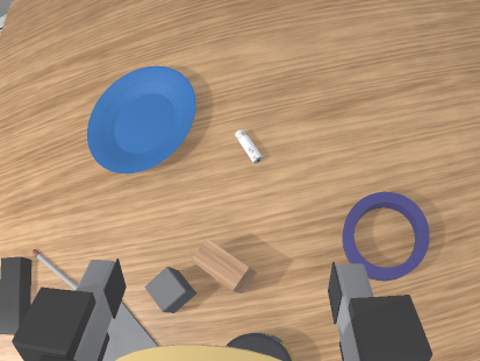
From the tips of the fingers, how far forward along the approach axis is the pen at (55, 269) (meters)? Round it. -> 0.26m
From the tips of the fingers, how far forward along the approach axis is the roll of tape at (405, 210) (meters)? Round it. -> 0.24m
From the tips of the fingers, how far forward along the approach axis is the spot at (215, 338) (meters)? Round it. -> 0.17m
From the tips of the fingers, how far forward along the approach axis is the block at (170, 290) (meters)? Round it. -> 0.19m
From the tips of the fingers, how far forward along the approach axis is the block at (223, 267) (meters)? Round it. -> 0.20m
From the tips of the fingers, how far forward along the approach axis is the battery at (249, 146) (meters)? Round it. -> 0.34m
